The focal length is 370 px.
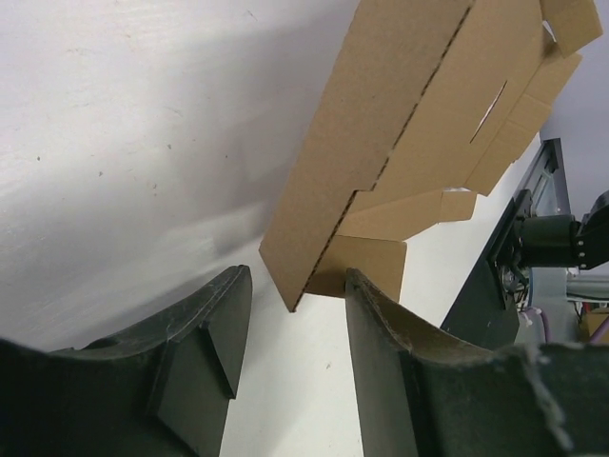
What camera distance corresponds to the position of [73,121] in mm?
121

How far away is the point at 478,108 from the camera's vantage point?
250mm

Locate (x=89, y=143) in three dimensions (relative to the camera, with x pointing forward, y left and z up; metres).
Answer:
(0.124, 0.074, 0.030)

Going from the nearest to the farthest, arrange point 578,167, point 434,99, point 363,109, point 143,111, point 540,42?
point 363,109, point 143,111, point 434,99, point 540,42, point 578,167

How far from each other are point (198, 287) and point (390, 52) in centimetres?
11.1

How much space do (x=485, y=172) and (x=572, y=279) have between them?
1.813 feet

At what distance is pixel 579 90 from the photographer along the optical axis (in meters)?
0.587

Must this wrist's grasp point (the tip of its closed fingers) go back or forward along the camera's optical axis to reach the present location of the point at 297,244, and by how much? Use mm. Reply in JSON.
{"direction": "back", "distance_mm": 20}

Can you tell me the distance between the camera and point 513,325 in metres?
0.442

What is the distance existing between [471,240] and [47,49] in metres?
0.355

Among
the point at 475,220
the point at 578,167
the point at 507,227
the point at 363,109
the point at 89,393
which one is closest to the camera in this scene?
the point at 89,393

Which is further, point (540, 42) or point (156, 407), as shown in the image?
point (540, 42)

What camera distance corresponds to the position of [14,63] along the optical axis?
0.364ft

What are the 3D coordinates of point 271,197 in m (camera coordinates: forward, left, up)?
(0.181, 0.018, 0.017)

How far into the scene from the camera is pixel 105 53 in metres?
0.130

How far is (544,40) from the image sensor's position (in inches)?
10.44

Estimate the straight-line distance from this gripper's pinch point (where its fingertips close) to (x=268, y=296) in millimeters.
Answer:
34

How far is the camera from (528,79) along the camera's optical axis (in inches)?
11.14

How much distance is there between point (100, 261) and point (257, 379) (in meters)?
0.086

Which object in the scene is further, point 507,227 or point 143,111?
point 507,227

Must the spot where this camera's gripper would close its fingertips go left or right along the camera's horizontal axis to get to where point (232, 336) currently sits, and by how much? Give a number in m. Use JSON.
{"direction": "left", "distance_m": 0.022}

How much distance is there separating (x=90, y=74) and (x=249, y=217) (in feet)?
0.265

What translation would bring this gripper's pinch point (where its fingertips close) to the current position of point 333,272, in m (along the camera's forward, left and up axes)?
(0.000, -0.015, 0.000)

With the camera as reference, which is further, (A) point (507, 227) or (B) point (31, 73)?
(A) point (507, 227)

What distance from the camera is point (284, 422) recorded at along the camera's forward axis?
0.179m

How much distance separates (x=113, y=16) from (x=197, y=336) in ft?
0.395

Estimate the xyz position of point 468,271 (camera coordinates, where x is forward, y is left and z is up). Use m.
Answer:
(0.358, -0.154, -0.038)
